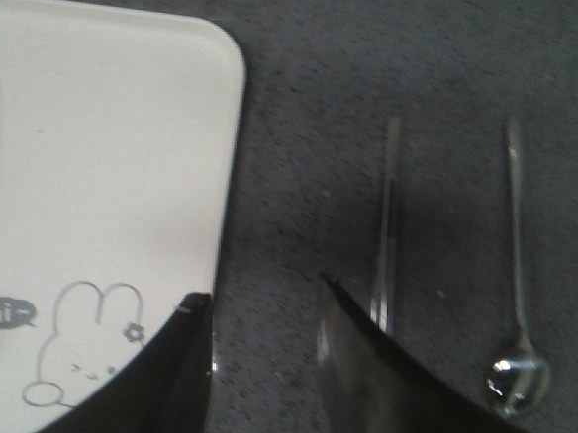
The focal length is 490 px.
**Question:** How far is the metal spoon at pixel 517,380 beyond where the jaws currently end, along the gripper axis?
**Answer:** Roughly 13.6cm ahead of the tips.

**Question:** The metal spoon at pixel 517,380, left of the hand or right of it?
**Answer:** The metal spoon at pixel 517,380? right.

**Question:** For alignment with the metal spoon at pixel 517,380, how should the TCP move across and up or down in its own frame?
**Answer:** Move 14.8cm right and 13.4cm down.

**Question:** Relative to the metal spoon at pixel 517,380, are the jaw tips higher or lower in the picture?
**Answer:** In the picture, the jaw tips appear higher than the metal spoon at pixel 517,380.

